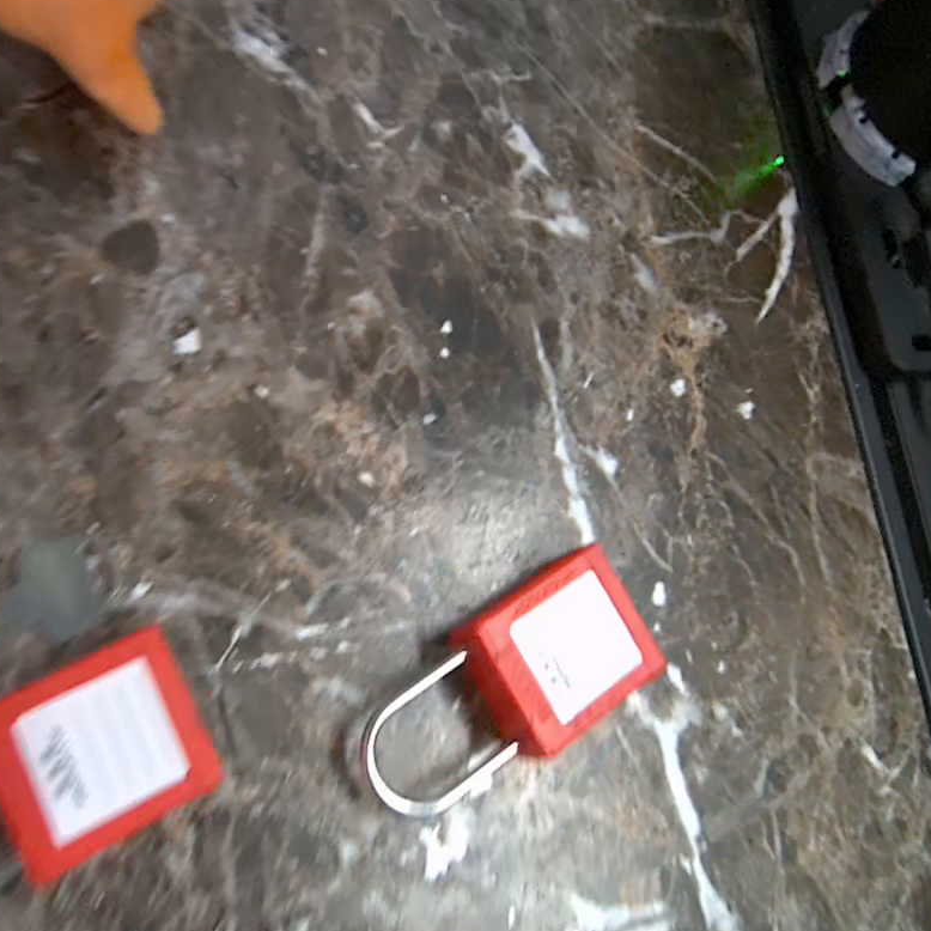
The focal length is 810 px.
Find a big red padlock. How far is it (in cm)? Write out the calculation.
Position in the image: (557, 652)
Endpoints: (372, 788), (632, 603)
Apparent span = √((632 − 372)² + (788 − 603)²) = 319 px
Actual span ≈ 8.6 cm
Distance = focal length × actual span ÷ apparent span = 810 × 8.6 ÷ 319 = 21.8 cm
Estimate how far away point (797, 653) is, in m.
0.26
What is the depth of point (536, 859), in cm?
22.2
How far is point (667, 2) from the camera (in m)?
0.30
